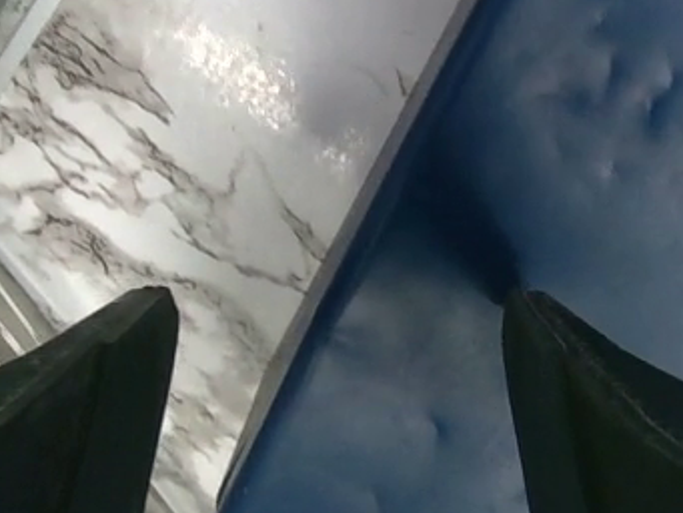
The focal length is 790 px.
the camera and point column 637, row 347 less than 30 centimetres apart?
(A) No (B) Yes
Answer: (B) Yes
Judging by depth only, is point column 535, row 113 nearer to the viewer than point column 263, row 445?
(A) No (B) Yes
Answer: (B) Yes
Compare the depth of point column 107, row 23 and point column 47, row 401. Which is farther?
(A) point column 107, row 23 (B) point column 47, row 401
Answer: (A) point column 107, row 23
Which lies at a shorter distance from the camera: point column 383, row 435 or point column 579, row 9?
(A) point column 579, row 9 (B) point column 383, row 435
Answer: (A) point column 579, row 9
Point column 535, row 113 to point column 263, row 445, how far?
(A) 9.1 centimetres (B) 5.2 centimetres
Answer: (A) 9.1 centimetres
How far are point column 47, row 401 and point column 637, row 347 from each other?
(A) 17.9 centimetres (B) 11.0 centimetres
Answer: (B) 11.0 centimetres
If I drew a straight line from point column 383, row 435 to point column 579, row 9, how long would it be?
(A) 32.1 centimetres (B) 9.4 centimetres (C) 17.3 centimetres
Answer: (B) 9.4 centimetres
